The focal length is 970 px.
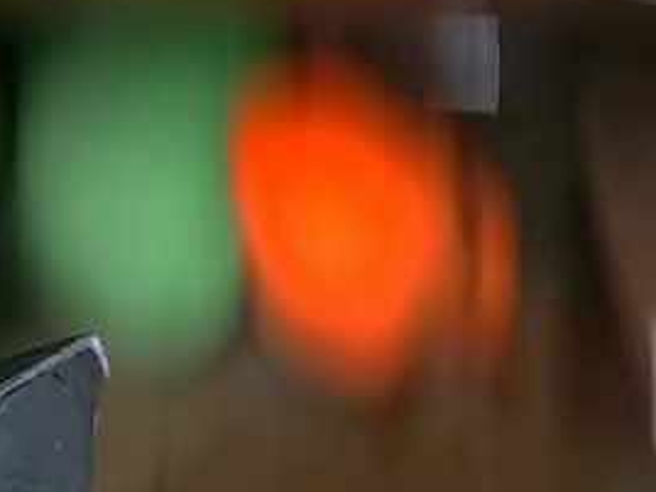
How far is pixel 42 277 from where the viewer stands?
208 mm

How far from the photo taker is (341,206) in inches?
7.74

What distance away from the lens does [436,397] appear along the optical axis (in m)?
0.21

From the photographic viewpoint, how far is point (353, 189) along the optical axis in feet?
0.64

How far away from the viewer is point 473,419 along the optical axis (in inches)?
7.91
